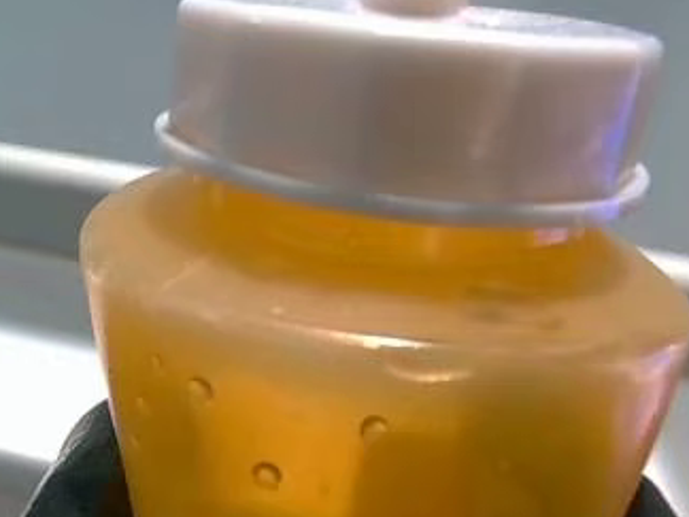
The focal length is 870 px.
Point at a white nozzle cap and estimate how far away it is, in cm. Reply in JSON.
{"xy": [396, 101], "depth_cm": 5.5}
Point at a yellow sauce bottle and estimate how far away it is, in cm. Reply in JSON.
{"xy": [368, 311], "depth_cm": 5.6}
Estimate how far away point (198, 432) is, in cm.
5.9
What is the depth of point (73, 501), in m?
0.067
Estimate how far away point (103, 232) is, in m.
0.067
